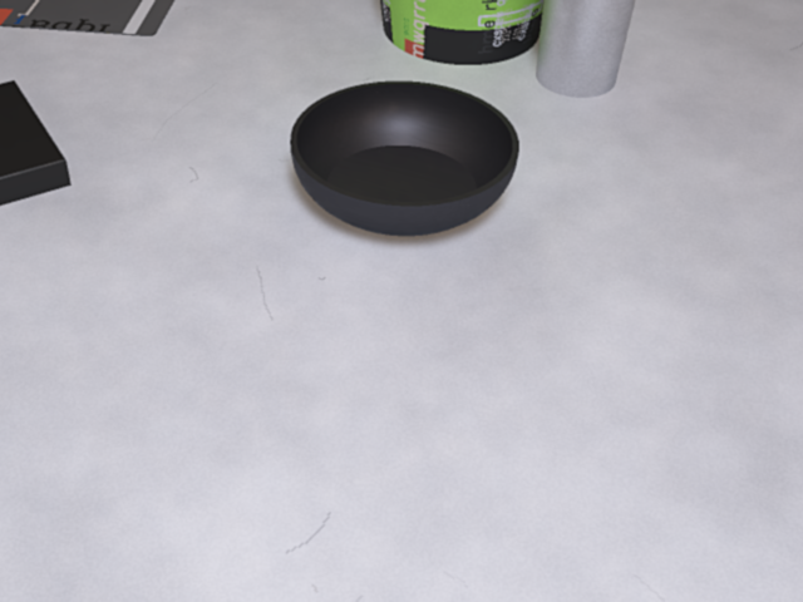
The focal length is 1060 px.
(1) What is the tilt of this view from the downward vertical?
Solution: Around 49°.
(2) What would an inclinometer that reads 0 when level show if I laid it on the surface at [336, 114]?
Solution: Around 75°.
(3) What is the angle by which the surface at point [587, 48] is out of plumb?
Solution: Around 2°.
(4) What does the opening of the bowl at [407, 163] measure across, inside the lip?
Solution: Around 7.7 cm.
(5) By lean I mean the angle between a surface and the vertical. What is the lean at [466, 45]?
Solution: Around 8°.
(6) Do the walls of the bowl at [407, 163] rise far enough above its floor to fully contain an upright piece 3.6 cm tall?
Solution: No.
